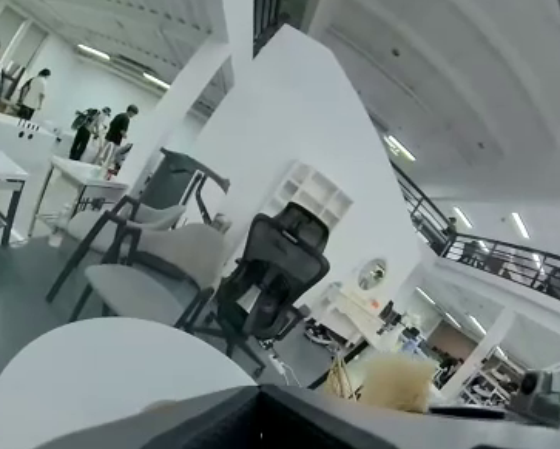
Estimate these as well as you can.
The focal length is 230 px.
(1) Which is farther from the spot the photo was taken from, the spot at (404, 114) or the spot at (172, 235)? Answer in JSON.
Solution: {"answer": "spot at (404, 114)"}
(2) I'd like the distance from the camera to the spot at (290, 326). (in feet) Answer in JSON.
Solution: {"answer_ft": 4.9}
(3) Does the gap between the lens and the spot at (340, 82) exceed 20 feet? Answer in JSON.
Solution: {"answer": false}
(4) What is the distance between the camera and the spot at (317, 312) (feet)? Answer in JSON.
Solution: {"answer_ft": 11.0}
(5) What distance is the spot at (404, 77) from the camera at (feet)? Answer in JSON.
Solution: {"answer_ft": 16.5}
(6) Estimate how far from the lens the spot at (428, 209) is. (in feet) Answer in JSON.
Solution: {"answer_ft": 18.1}
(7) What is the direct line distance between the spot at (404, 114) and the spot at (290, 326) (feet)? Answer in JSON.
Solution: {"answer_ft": 22.0}
